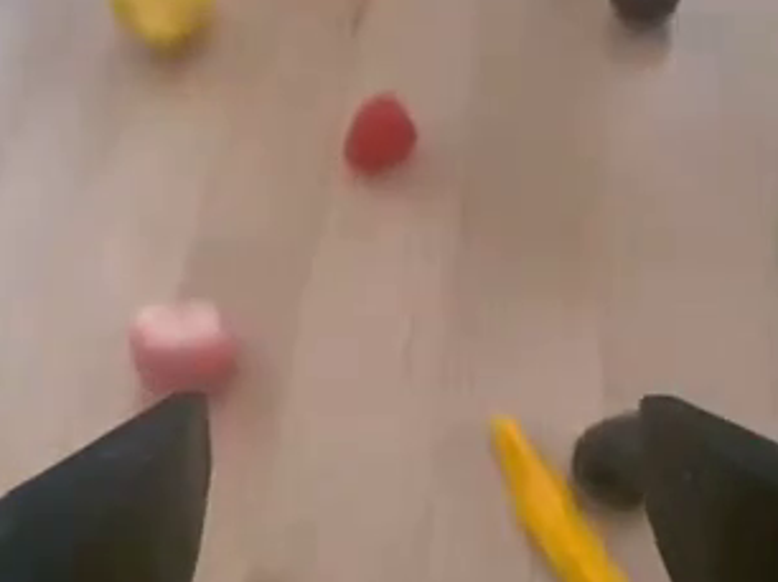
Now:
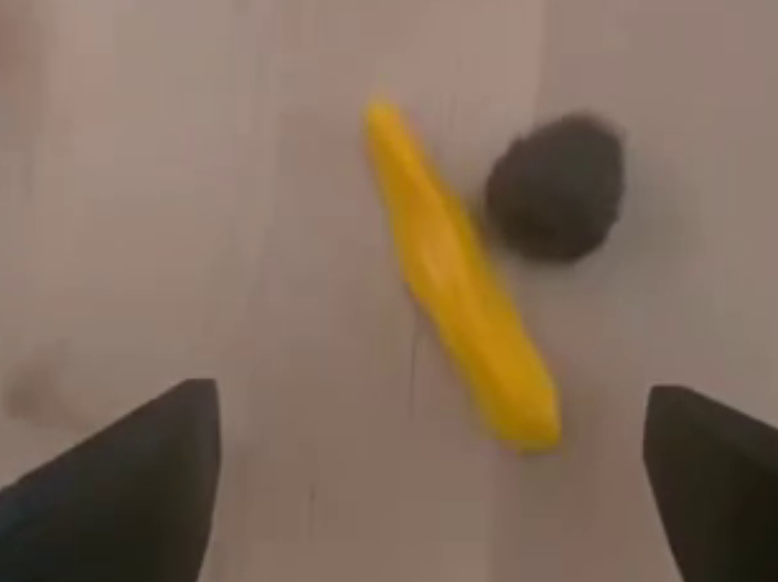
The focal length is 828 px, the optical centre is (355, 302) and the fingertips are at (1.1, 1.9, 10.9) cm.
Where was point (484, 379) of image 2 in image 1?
out of view
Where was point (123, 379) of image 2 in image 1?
out of view
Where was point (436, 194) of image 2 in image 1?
[539, 465]
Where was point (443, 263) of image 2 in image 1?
[548, 506]
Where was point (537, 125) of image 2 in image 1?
[604, 420]
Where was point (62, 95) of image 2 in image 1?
[299, 414]
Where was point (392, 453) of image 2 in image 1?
out of view
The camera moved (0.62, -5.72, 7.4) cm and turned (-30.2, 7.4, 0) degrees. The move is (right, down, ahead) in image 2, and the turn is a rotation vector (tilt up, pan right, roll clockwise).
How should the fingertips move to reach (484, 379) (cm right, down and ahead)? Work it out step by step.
In image 1: out of view, so can't triangulate
Depth by eye ≈ 14.5 cm
Right of the camera = (x - centre x) * depth / focal length = (484 - 355) * 14.5 / 828 = 2.3 cm
Down from the camera = (y - centre y) * depth / focal length = (379 - 302) * 14.5 / 828 = 1.3 cm
Offset = (right, down, depth) - fingertips = (2.3, 1.3, 14.5) - (1.1, 1.9, 10.9) = (1.2, -0.6, 3.6) cm
If I closed now, would that point be between the fingertips? no
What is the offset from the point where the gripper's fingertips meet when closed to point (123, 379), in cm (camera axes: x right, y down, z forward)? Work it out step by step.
In image 1: out of view, so can't triangulate
Depth by eye ≈ 15.4 cm
Right of the camera = (x - centre x) * depth / focal length = (123 - 355) * 15.4 / 828 = -4.3 cm
Down from the camera = (y - centre y) * depth / focal length = (379 - 302) * 15.4 / 828 = 1.4 cm
Offset = (right, down, depth) - fingertips = (-4.3, 1.4, 15.4) - (1.1, 1.9, 10.9) = (-5.4, -0.5, 4.5) cm
If I closed now, would that point be between the fingertips? no
